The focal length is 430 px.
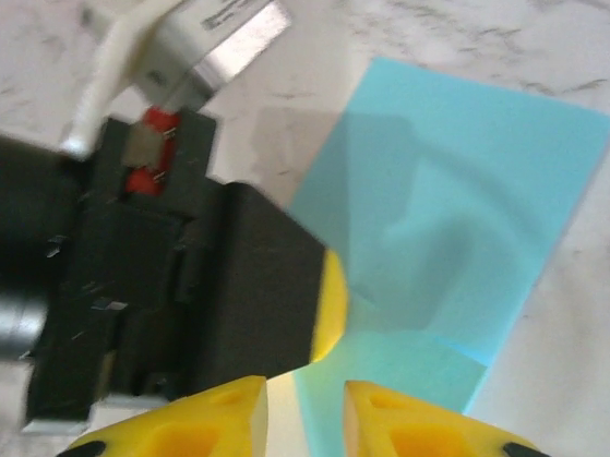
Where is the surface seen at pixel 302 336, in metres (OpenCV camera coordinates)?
(-0.001, 0.032, 0.126)

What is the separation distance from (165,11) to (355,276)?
4.35 inches

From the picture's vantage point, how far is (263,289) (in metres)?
0.119

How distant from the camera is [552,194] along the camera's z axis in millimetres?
156

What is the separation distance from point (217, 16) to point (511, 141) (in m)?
0.117

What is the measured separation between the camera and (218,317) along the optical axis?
111mm

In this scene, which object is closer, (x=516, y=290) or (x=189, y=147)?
(x=189, y=147)

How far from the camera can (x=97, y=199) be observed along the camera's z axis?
8.0 cm

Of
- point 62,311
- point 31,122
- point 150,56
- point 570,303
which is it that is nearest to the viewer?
point 62,311

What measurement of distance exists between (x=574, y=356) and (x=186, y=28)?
15.6cm

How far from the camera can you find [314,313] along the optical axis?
129 millimetres

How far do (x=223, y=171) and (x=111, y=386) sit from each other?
0.121 metres

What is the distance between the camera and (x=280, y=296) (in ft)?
0.401

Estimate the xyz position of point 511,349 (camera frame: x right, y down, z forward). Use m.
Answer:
(0.071, 0.042, 0.146)

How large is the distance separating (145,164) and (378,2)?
6.40 inches

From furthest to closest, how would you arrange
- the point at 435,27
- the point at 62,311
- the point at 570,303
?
the point at 435,27 → the point at 570,303 → the point at 62,311

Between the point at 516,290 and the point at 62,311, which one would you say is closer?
the point at 62,311

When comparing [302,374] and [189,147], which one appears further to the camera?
[302,374]

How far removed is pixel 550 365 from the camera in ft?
0.462

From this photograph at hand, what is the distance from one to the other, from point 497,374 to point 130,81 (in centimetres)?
15.5

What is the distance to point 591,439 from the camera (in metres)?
0.132

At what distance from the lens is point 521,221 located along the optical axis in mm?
156

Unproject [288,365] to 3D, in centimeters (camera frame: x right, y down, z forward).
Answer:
(-0.5, 3.9, 12.2)
